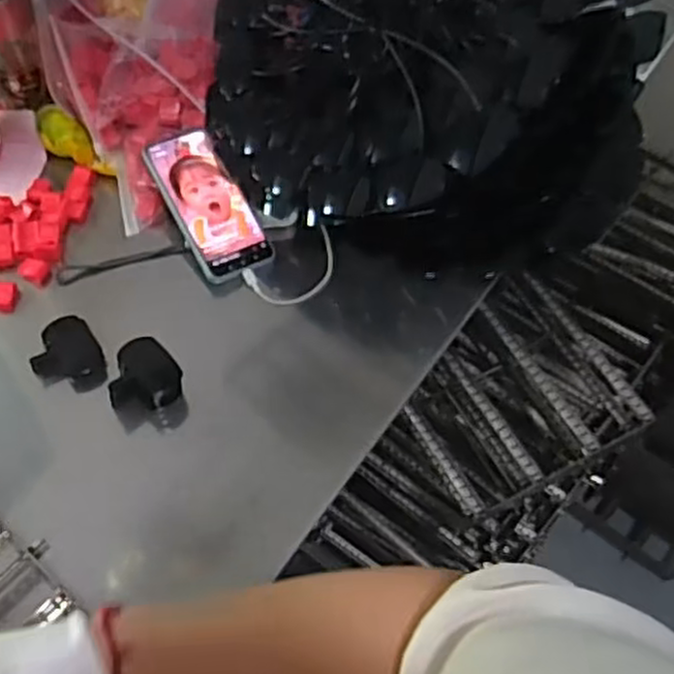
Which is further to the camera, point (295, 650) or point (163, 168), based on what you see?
point (163, 168)

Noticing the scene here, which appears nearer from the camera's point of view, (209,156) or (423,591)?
(423,591)

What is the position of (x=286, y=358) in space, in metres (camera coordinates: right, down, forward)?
(-0.094, 0.041, 1.361)

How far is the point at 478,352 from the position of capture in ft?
3.256

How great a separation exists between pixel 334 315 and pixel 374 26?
287 mm

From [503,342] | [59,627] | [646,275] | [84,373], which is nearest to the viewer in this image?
[59,627]

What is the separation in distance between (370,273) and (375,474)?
0.349m

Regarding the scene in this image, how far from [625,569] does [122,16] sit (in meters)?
1.314

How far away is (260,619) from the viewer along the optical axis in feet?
1.325

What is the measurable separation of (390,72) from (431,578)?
473 mm

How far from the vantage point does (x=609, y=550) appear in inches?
59.46

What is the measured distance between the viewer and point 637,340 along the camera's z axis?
1284 millimetres

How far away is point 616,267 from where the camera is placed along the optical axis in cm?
126.3

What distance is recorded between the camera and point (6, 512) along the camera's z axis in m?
1.205

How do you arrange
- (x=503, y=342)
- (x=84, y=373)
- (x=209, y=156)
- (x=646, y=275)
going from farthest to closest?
(x=646, y=275)
(x=503, y=342)
(x=209, y=156)
(x=84, y=373)

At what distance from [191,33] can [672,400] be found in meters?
0.908

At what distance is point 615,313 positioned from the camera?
1.446 m

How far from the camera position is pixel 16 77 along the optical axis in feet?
2.626

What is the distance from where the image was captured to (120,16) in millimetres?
835

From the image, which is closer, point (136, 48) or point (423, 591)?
point (423, 591)

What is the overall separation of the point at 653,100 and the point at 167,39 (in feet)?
2.761

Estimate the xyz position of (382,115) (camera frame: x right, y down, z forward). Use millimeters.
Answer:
(38, -202, 728)

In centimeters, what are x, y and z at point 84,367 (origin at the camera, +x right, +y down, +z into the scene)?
(-24.3, 2.9, 71.1)
